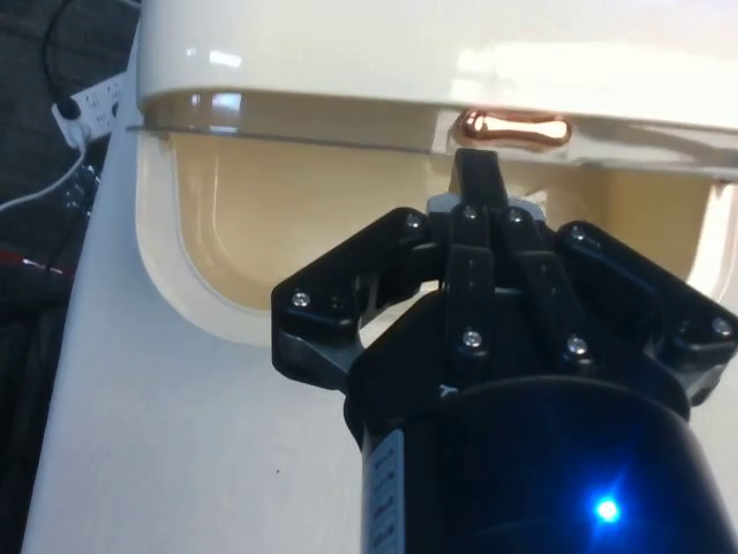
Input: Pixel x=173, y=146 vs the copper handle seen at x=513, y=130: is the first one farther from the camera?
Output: Yes
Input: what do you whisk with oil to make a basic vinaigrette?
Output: Vinegar
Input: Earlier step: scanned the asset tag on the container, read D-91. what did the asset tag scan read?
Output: It read D-91.
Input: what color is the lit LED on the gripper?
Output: The LED is blue.
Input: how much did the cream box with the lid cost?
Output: I can't tell what the box cost from a photo.
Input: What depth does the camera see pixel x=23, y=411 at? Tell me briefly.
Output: 119.4 centimetres or so.
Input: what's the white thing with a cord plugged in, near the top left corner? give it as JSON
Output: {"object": "power strip"}
